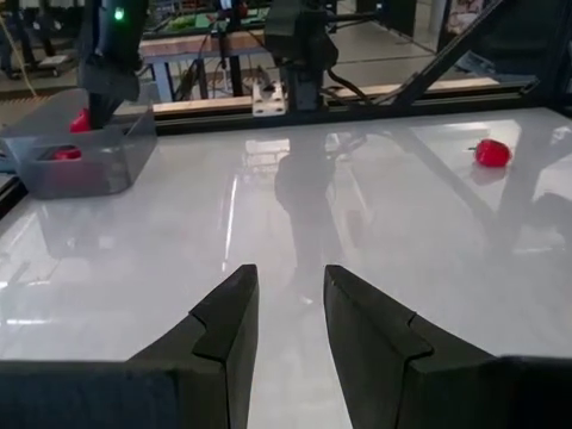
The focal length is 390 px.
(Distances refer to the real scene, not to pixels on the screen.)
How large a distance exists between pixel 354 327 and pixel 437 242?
0.278 m

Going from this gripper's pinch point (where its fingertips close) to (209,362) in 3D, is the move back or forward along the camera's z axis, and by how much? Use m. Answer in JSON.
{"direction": "back", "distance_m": 0.055}

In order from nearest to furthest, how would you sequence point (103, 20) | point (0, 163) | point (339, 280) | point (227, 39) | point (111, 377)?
point (111, 377) → point (339, 280) → point (103, 20) → point (0, 163) → point (227, 39)

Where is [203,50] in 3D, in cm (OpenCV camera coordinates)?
(-32.3, -63.4, 147.6)

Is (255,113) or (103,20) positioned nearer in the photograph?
(103,20)

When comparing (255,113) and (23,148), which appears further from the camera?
(255,113)

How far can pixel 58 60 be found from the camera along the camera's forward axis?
452.7 cm

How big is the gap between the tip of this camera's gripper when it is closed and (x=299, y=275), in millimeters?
199

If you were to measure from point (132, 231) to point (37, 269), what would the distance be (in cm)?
8.8

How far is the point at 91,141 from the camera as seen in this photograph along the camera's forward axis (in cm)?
39.6

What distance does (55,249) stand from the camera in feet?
1.143

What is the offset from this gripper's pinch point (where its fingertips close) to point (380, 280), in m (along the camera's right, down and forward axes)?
(0.069, 0.030, 0.189)

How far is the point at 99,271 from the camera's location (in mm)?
321

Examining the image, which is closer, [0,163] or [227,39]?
[0,163]

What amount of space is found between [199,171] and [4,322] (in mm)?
262

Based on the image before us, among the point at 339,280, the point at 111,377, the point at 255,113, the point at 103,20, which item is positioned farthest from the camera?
the point at 255,113

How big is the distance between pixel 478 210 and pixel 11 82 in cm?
551.2

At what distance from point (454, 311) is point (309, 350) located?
0.105m

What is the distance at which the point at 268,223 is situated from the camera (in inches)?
14.54

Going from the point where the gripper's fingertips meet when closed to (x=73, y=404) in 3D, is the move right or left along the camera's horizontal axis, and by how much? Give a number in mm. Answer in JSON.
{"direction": "left", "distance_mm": 22}

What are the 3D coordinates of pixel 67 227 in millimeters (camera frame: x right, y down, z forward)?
(-225, 13, 381)

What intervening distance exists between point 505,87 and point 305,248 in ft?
1.567

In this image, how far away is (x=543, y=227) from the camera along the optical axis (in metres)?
0.347

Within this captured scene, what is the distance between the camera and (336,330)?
0.304 ft

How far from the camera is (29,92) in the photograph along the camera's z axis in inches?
157.54

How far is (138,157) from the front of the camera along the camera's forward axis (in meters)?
0.472

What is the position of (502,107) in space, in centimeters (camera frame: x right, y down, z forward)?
(31.5, -15.6, 58.5)
